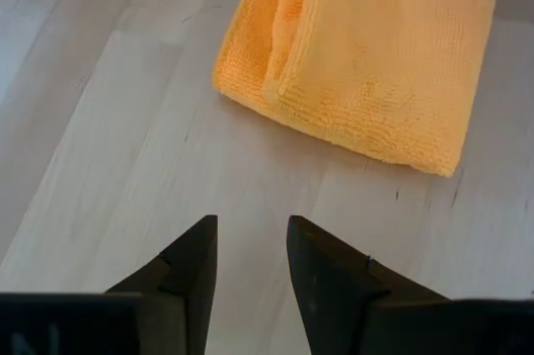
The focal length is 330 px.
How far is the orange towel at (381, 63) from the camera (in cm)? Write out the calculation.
Actual span ≈ 11.6 cm
Endpoints: (229, 28), (476, 85)
Apparent span = sqrt((476 - 229)^2 + (85 - 28)^2) = 253 px
Depth = focal length * actual span / apparent span = 330 * 11.6 / 253 = 15.1 cm
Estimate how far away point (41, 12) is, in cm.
20.6
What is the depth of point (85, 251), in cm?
16.4
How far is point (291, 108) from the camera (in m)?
0.144
